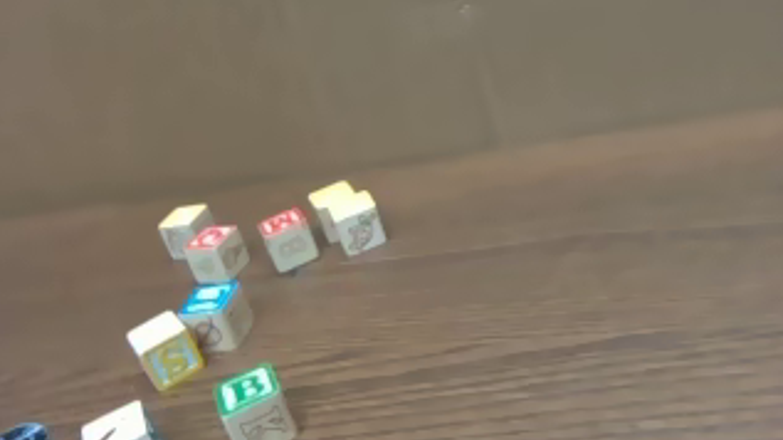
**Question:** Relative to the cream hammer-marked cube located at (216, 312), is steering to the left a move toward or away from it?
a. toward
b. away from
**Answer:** a

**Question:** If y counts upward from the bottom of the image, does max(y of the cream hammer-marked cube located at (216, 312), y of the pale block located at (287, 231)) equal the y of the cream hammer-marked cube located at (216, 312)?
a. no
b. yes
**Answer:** a

